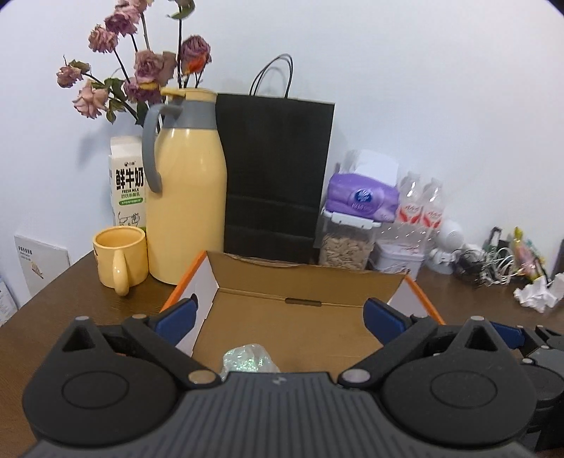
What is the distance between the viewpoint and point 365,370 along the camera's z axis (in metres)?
0.063

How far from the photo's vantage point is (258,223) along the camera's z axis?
516 millimetres

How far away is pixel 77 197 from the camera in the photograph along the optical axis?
636 mm

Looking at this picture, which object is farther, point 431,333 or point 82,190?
point 82,190

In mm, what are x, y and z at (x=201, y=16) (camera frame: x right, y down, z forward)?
(-191, -533, 451)

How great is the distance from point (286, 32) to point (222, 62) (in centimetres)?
16.4

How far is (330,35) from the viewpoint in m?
0.463

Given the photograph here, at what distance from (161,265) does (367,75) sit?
573 mm

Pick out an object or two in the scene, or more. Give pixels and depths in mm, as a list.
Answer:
- cereal container [345, 246]: 498 mm
- yellow mug [120, 257]: 331 mm
- yellow thermos jug [185, 186]: 354 mm
- open cardboard box [299, 317]: 377 mm
- black paper bag [275, 173]: 483 mm
- tissue pack [363, 195]: 454 mm

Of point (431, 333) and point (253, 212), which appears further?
point (253, 212)

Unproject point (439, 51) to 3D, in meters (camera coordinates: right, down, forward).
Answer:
(0.398, -0.457, 0.443)

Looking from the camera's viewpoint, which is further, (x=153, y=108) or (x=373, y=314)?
(x=153, y=108)

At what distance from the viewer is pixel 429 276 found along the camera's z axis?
0.552 m

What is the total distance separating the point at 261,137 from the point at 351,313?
1.137ft

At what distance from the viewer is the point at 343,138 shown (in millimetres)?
551

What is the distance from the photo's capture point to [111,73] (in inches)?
19.80

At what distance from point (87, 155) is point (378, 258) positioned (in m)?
0.818

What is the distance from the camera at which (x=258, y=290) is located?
406 mm
